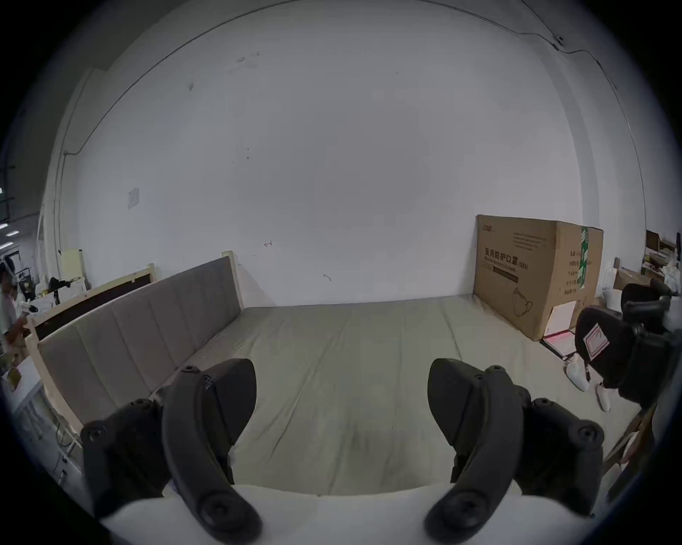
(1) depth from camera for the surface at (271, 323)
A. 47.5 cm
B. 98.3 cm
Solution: B
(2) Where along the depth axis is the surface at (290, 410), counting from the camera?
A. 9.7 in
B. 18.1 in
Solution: B
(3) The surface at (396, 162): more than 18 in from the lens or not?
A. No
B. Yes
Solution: B
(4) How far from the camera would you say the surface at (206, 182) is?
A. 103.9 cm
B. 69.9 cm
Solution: A
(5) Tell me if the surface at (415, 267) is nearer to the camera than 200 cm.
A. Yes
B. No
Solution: A
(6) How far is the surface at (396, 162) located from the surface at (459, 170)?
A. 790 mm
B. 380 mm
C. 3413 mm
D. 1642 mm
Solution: B
